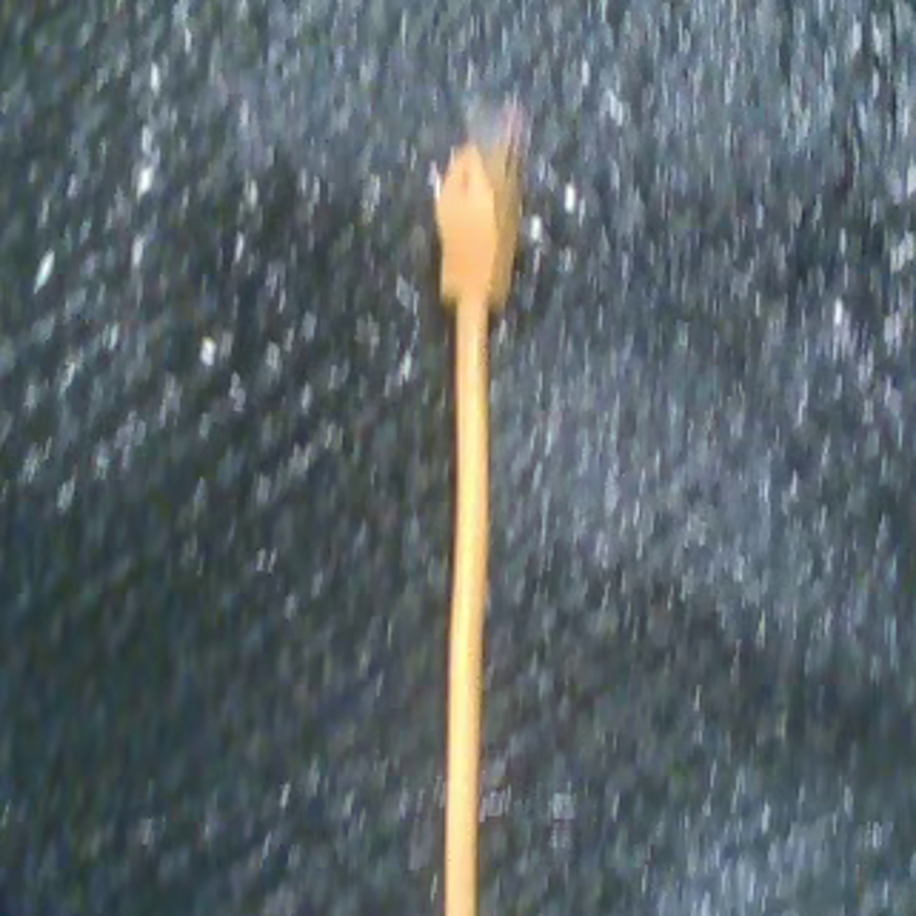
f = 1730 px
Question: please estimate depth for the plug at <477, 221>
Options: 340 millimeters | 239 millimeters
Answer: 340 millimeters

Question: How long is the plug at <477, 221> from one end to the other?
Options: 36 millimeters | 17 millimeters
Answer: 36 millimeters

